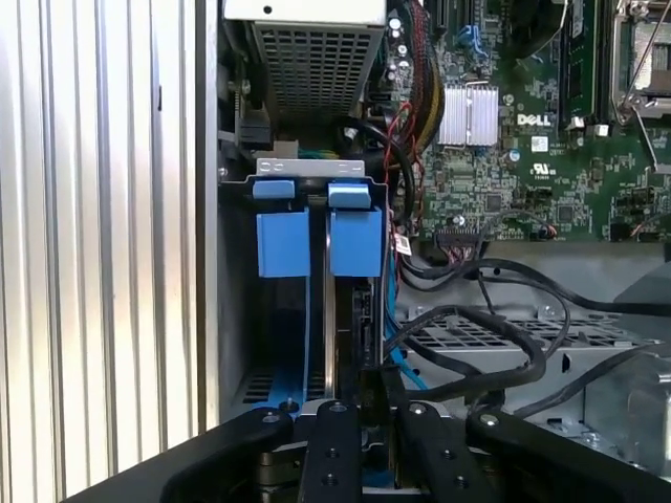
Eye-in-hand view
1. Check whether the surface at [189, 80] lies at a greater depth than the black connector at [370, 379]. (yes/no)
Yes
2. Check whether the surface at [328, 262] lies at a greater depth than the surface at [128, 267]. (yes/no)
No
3. Check whether the surface at [557, 389] lies at a greater depth than the surface at [481, 83]. (yes/no)
No
4. The surface at [609, 230] is how far from the camera (centimeters)?
32.3 cm
5. What distance separates the surface at [644, 84] from the camera (centimeters)?
31.6 cm
6. How much distance lies between the surface at [609, 230] and the black connector at [370, 379], point to point (centimeters)?
27.7 cm
